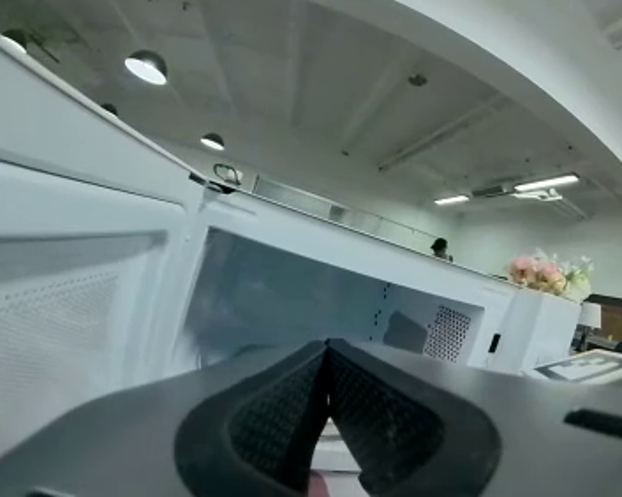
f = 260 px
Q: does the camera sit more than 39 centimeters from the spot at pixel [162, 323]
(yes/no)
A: no
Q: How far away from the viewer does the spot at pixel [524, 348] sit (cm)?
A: 23.1 centimeters
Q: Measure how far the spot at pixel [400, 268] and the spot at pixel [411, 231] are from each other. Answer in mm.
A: 5351 millimeters
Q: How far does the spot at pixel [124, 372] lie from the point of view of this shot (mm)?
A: 156 millimeters
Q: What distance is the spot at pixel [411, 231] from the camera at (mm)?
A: 5198 millimeters
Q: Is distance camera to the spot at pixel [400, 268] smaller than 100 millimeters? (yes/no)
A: no
